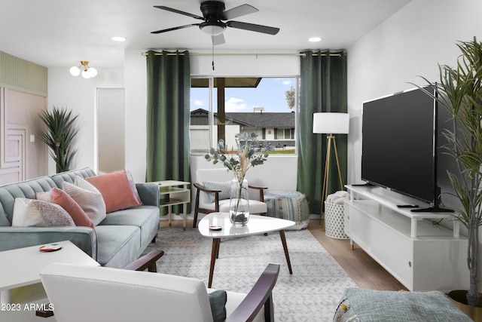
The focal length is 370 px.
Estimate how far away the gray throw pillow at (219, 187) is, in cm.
494.9
